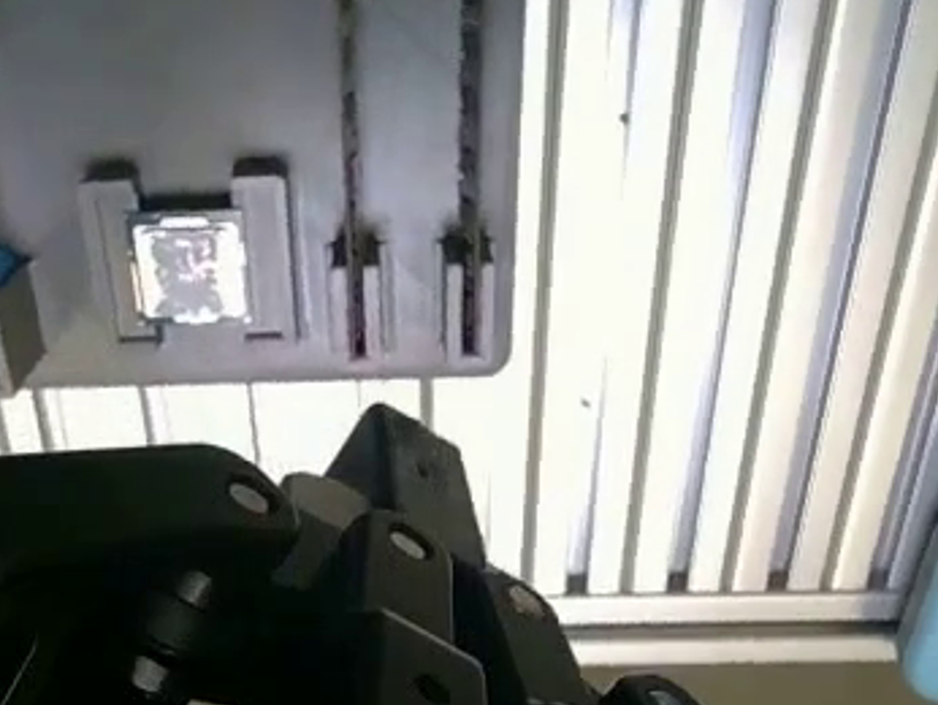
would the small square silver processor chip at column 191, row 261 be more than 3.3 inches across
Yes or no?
No.
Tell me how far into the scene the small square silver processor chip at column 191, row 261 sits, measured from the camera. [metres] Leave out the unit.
0.340
